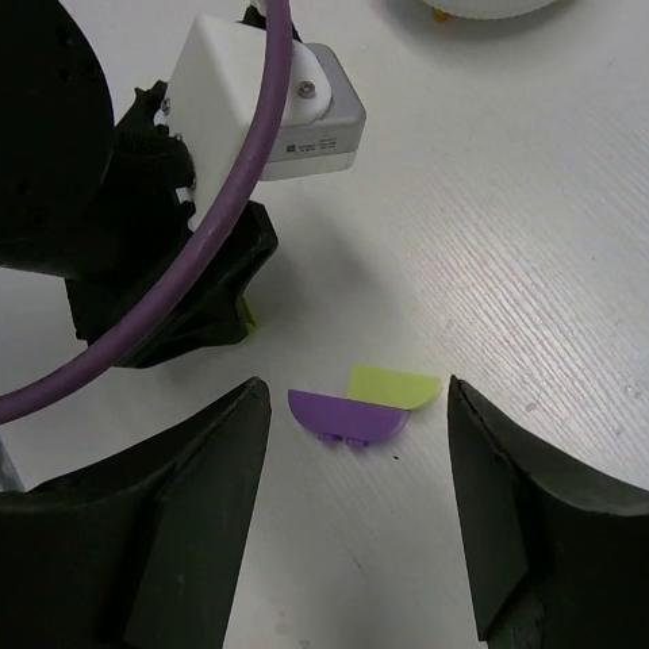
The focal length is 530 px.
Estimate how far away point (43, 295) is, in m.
0.36
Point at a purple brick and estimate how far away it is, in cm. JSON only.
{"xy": [349, 414], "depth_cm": 27.7}
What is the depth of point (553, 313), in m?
0.30
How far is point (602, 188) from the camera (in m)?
0.31
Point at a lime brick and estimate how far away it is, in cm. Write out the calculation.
Location: (394, 386)
Edge pixels: (349, 381), (437, 395)
Span in pixels = √((437 − 349)² + (395 − 381)²) = 89 px
Physical span ≈ 4.7 cm
Distance = focal length × physical span ÷ span in pixels = 530 × 4.7 ÷ 89 = 28.0 cm
